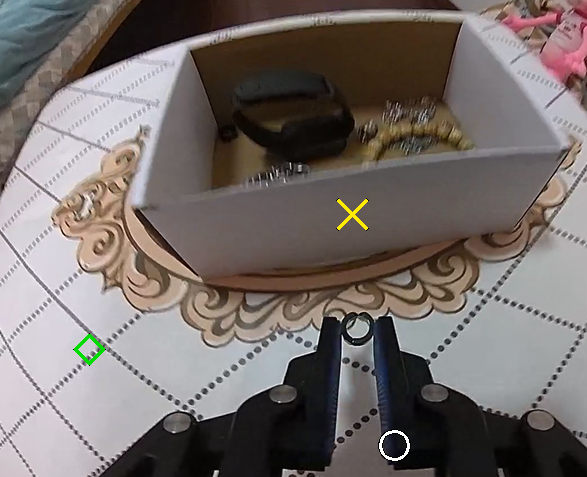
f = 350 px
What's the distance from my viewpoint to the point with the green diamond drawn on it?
Depth: 17.5 cm.
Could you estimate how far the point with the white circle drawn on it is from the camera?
6.1 cm from the camera.
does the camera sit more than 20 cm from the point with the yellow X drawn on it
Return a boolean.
false
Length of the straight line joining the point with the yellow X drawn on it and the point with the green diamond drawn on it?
It comes to 17.1 cm.
